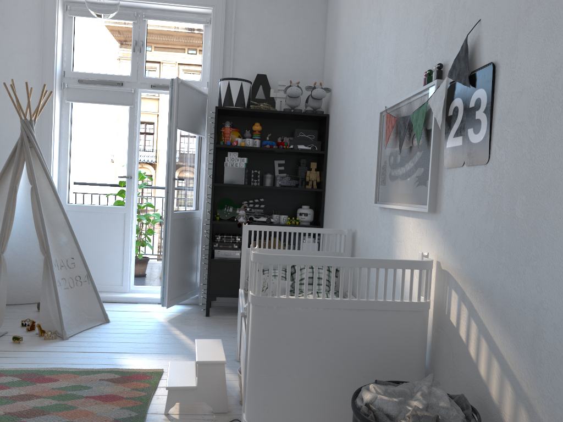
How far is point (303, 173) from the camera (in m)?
4.091
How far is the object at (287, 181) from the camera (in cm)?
407.1
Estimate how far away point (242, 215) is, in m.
3.842
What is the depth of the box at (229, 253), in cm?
408.8
